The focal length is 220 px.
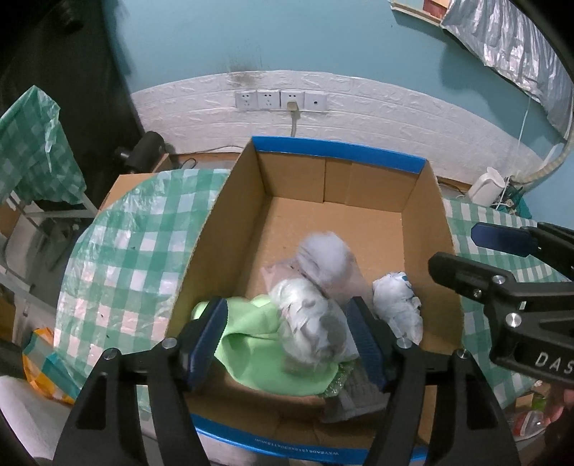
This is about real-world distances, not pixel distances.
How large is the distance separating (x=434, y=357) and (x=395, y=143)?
3.033ft

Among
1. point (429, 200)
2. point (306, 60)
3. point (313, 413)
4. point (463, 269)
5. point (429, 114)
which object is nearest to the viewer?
point (463, 269)

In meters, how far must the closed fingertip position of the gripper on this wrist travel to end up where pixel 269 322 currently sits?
0.07

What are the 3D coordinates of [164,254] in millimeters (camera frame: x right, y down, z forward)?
(-189, 21, 305)

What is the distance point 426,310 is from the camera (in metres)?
0.19

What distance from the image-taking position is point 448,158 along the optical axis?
2.440 ft

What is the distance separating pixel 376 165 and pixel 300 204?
0.13 m

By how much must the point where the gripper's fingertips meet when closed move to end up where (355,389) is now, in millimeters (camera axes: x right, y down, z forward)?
(62, 96, 25)

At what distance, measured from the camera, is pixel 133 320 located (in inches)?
9.85

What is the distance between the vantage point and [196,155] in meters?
0.94

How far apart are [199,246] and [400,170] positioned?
24.4cm

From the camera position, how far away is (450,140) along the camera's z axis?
0.67m

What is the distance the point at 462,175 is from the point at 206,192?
3.729ft

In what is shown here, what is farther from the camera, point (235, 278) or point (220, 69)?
point (220, 69)

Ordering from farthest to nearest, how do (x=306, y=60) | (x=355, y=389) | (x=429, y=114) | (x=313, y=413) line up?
1. (x=429, y=114)
2. (x=306, y=60)
3. (x=313, y=413)
4. (x=355, y=389)

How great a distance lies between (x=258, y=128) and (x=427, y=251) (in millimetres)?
806

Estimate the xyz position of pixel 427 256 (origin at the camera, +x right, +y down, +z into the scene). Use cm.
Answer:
(15.5, 1.6, 20.4)

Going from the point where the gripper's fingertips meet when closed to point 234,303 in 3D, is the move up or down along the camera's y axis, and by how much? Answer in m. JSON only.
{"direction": "down", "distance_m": 0.022}

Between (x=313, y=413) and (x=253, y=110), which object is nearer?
(x=313, y=413)

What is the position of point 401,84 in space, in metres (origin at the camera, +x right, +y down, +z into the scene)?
(0.402, -0.544, 0.541)

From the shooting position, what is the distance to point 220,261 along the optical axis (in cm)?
22.1

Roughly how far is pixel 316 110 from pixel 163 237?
0.69 meters

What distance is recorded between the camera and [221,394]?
199 millimetres

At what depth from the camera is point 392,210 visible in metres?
0.31

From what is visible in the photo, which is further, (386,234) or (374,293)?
(386,234)

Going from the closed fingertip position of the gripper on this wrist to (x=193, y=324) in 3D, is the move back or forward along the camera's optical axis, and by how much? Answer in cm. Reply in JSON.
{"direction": "back", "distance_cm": 4.5}

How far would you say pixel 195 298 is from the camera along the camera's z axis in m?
0.18
